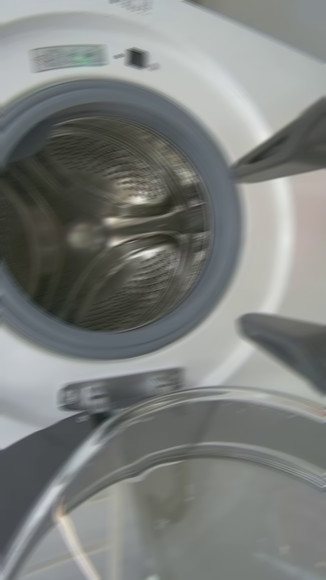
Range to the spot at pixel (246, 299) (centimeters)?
47.5 centimeters
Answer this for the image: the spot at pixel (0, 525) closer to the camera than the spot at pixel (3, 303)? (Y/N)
Y
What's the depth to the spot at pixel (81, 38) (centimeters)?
36.1 centimeters
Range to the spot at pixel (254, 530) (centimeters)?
24.6 centimeters
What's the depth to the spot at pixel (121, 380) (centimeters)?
40.8 centimeters
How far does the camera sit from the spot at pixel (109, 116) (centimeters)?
42.2 centimeters
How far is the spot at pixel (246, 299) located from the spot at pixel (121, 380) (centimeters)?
20.2 centimeters
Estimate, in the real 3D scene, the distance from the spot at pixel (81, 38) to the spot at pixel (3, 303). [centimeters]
32.0 centimeters
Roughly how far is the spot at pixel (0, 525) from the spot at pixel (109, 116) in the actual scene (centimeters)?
42.8 centimeters
